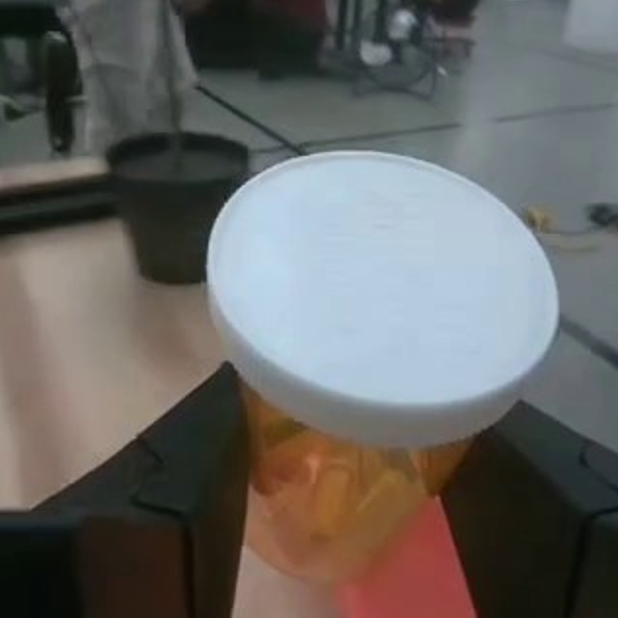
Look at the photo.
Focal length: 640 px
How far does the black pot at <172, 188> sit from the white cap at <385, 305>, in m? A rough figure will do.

0.40m

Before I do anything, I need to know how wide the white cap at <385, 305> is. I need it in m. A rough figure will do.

0.04m

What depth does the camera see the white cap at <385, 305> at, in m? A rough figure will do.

0.08m

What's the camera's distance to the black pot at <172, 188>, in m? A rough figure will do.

0.46m

